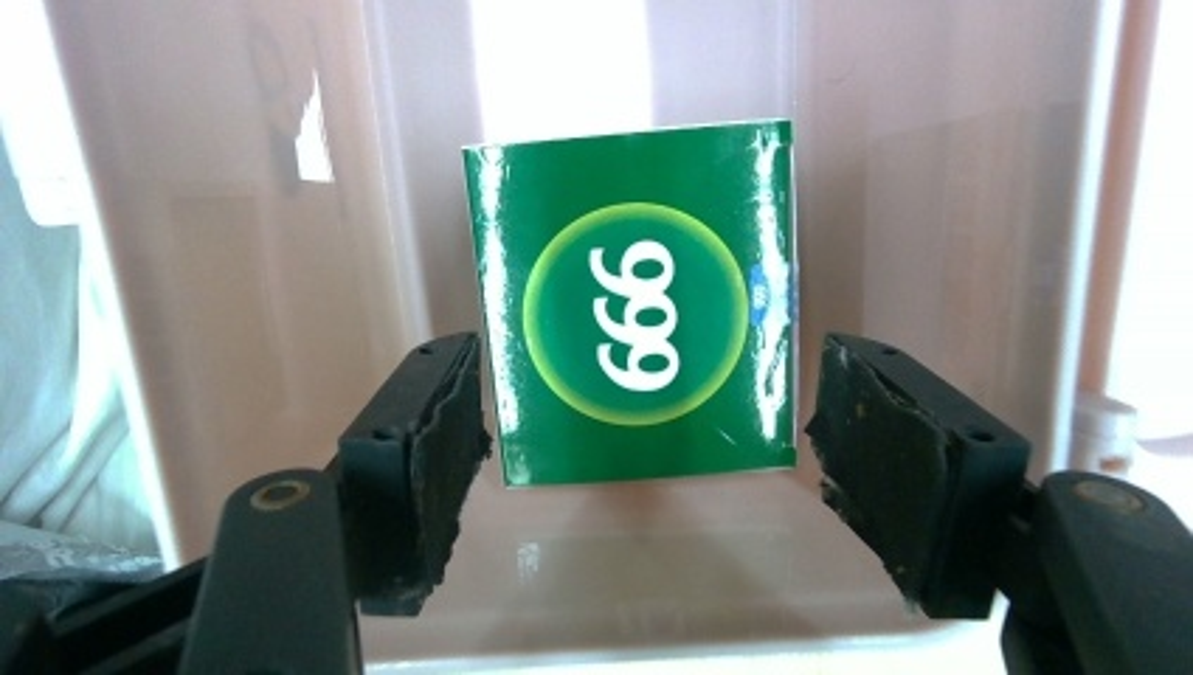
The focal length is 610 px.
Before I do anything, I need to know how wide the green packet at (x=634, y=243) is. Answer in mm. Tell me briefly. Answer: The physical width of the green packet at (x=634, y=243) comes out to 74 millimetres.
